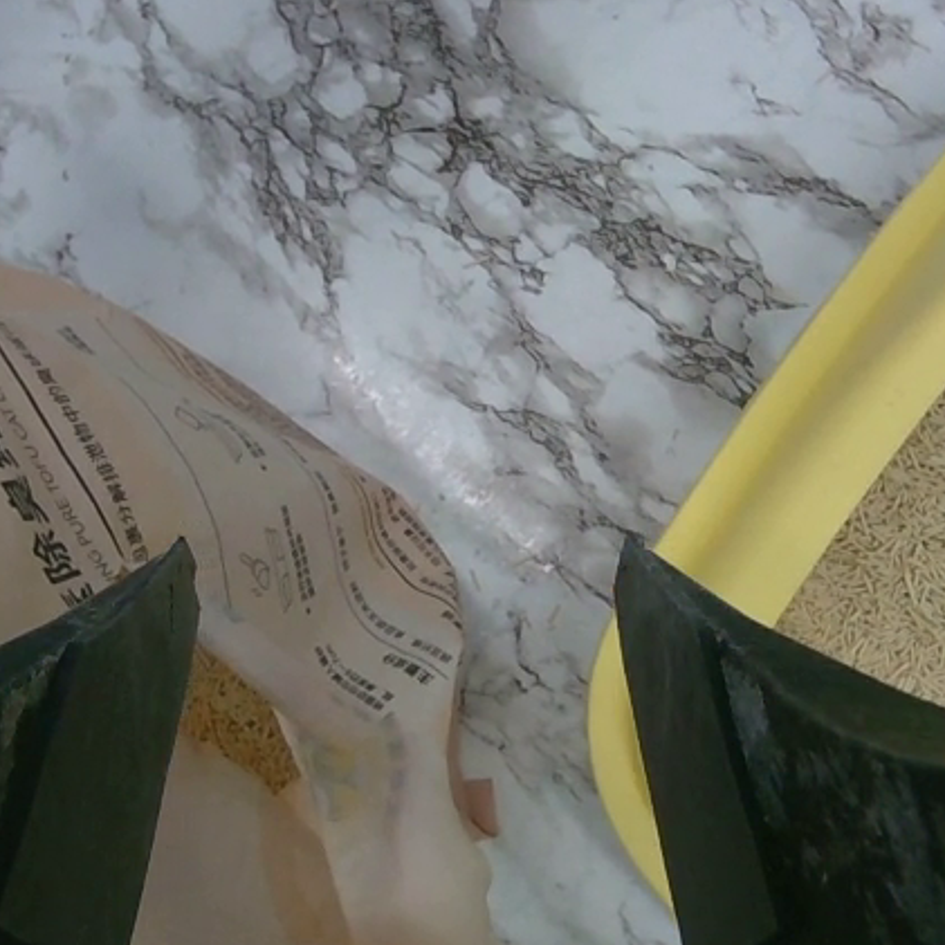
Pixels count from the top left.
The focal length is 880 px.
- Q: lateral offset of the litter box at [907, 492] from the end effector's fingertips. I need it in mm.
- Right 179 millimeters
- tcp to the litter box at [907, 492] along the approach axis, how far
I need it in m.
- 0.115 meters
